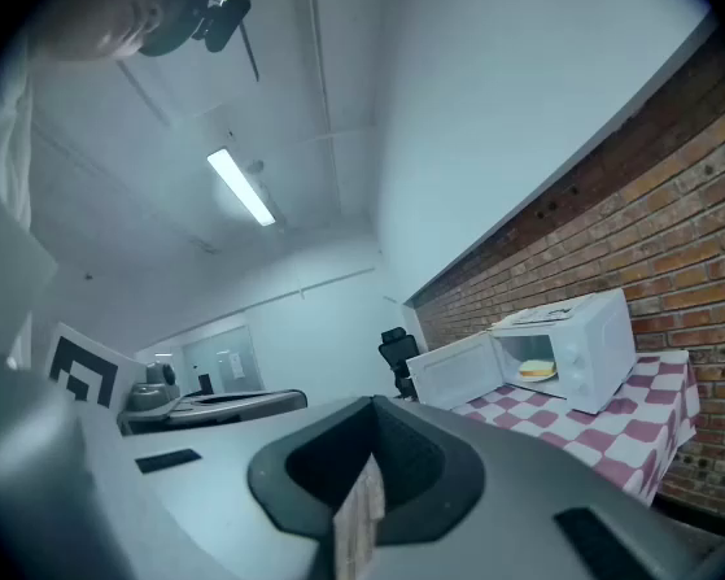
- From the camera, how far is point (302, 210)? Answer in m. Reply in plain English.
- Around 3.04 meters.
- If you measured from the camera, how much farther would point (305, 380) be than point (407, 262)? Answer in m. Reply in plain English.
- Something like 0.68 meters.
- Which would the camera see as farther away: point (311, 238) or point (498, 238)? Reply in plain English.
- It's point (311, 238).
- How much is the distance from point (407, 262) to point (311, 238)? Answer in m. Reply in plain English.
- I get 1.91 meters.
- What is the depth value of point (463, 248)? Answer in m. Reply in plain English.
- 1.09 meters from the camera.
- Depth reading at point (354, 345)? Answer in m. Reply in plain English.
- It's roughly 2.95 meters from the lens.
